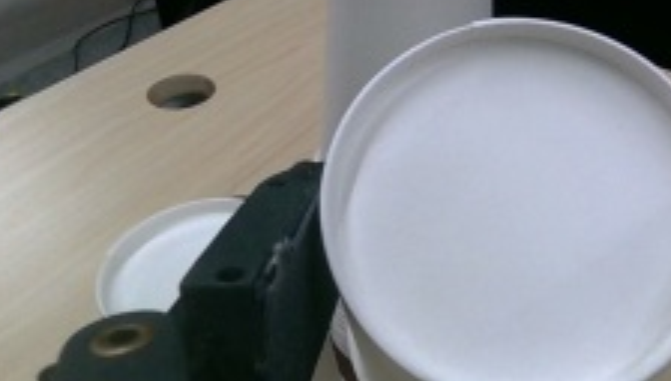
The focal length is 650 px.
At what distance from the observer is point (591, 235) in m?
0.08

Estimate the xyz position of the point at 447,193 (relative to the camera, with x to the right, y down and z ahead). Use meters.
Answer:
(0.015, 0.000, 0.084)

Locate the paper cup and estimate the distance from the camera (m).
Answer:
[525,244], 0.081 m

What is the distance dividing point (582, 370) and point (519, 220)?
2.0cm

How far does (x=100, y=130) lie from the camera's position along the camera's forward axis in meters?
0.49

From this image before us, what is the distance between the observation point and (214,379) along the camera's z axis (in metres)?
0.08

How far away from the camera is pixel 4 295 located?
1.237 ft

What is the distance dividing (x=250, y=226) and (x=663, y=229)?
0.174 ft

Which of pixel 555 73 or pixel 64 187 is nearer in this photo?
pixel 555 73

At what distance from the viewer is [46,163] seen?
460mm

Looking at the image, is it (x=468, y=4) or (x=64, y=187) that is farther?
(x=64, y=187)

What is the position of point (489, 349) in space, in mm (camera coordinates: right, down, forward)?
(19, 19, 77)

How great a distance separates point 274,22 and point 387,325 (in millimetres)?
552

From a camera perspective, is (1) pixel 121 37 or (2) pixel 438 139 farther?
(1) pixel 121 37

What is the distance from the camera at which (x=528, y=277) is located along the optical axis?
8.0 cm

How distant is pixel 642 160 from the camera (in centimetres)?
8.2

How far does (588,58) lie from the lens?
0.09 m

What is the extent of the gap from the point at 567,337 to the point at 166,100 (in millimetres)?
470
